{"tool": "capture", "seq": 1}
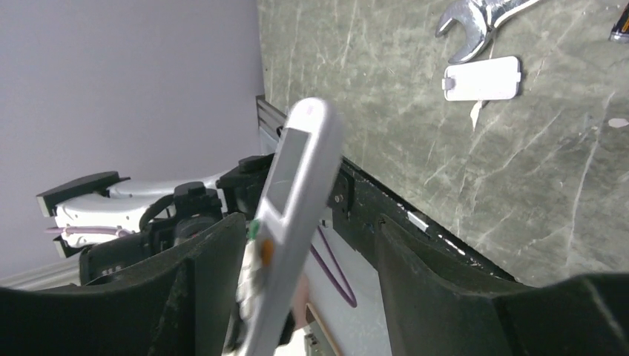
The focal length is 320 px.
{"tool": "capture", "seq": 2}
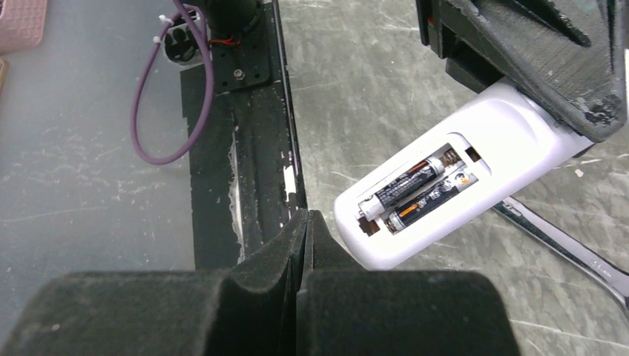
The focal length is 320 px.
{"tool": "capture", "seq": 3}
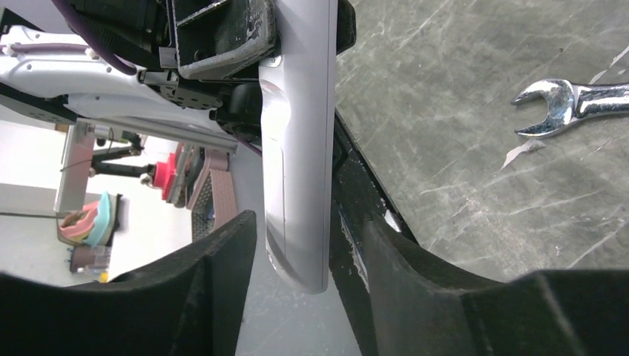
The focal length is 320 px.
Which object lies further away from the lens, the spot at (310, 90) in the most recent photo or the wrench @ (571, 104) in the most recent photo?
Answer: the wrench @ (571, 104) in the most recent photo
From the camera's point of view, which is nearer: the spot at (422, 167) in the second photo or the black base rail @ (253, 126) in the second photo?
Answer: the spot at (422, 167) in the second photo
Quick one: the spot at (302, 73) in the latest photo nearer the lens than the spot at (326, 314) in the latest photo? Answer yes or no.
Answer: yes
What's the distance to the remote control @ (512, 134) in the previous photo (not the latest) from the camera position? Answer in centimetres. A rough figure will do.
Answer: about 13 cm
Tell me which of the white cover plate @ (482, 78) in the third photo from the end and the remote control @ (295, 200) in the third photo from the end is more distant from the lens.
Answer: the white cover plate
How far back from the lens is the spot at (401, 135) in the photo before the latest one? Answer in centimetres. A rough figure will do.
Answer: about 33 cm
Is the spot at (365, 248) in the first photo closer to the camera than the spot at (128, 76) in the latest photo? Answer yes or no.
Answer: no
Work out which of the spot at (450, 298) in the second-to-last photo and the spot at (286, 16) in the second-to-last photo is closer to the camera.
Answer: the spot at (450, 298) in the second-to-last photo
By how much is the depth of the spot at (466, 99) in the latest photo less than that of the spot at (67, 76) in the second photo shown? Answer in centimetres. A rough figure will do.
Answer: 15 cm
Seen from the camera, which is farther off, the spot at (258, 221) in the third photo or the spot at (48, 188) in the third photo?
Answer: the spot at (48, 188) in the third photo
